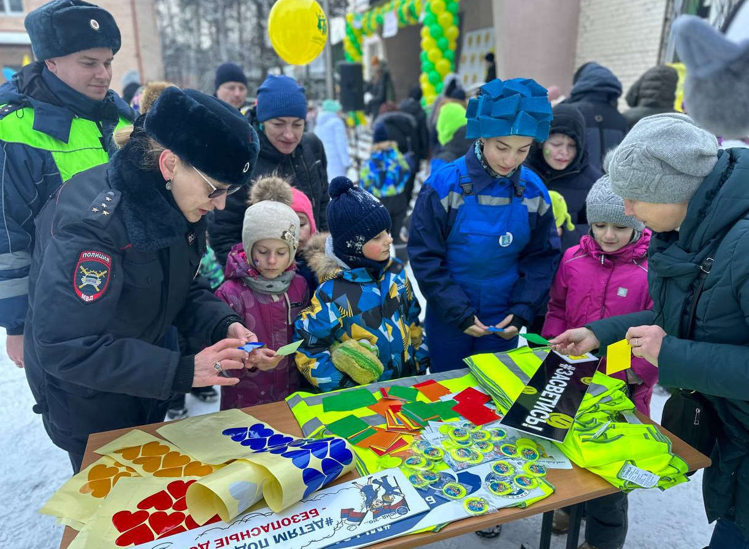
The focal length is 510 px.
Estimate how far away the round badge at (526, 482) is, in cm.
128.8
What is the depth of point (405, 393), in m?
1.682
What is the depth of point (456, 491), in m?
1.248
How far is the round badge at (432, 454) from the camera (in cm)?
137.5
